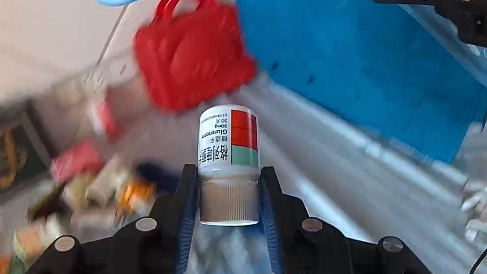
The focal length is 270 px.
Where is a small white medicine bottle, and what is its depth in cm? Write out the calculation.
Pixel: (229, 146)
Opposite edges: (229, 104), (229, 226)
Span in pixels = 226 - 104 = 122 px
True span ~ 5.5 cm
Distance from the camera = focal length * true span / span in pixels = 270 * 5.5 / 122 = 12.2 cm
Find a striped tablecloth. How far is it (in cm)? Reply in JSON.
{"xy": [315, 159], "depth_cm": 45.5}
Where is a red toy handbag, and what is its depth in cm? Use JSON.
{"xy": [192, 58], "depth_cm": 62.6}
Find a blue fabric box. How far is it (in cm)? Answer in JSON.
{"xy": [359, 58], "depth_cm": 38.2}
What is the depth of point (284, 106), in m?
0.624
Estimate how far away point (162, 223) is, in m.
0.084
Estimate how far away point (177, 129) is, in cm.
62.6
